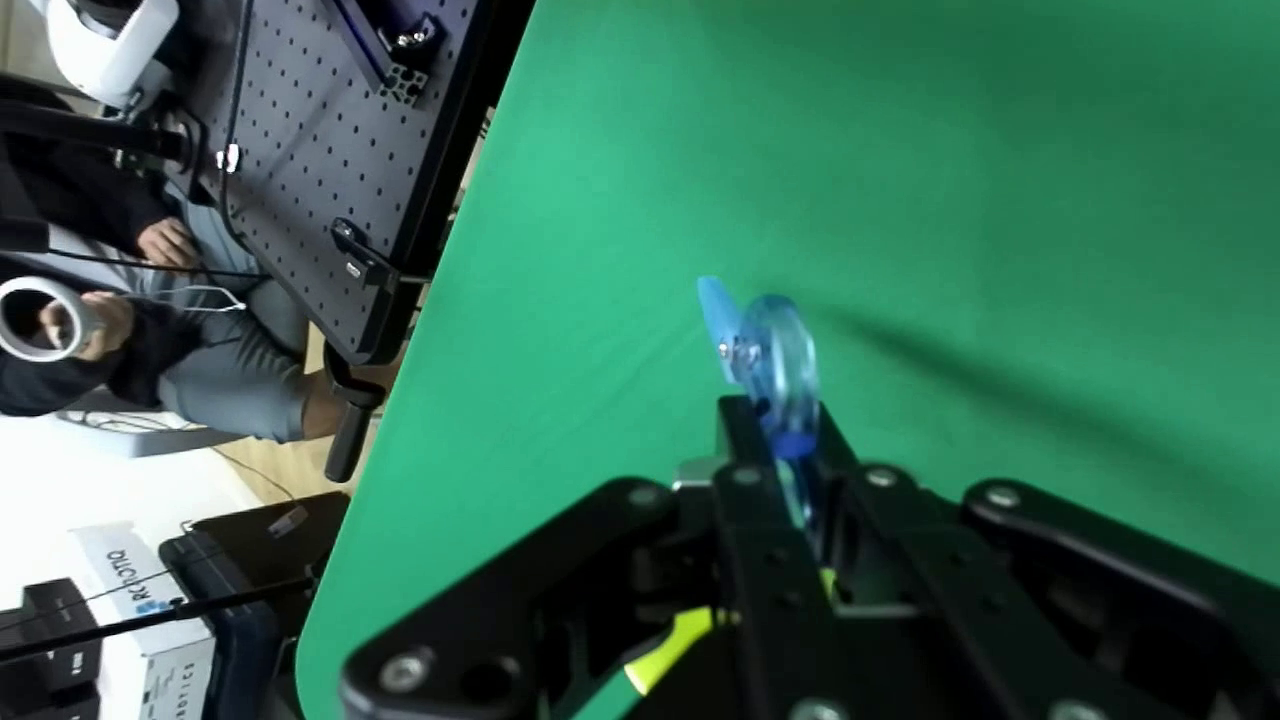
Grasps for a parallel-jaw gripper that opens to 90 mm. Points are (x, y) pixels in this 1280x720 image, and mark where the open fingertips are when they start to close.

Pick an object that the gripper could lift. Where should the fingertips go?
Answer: [[374, 295], [395, 239]]

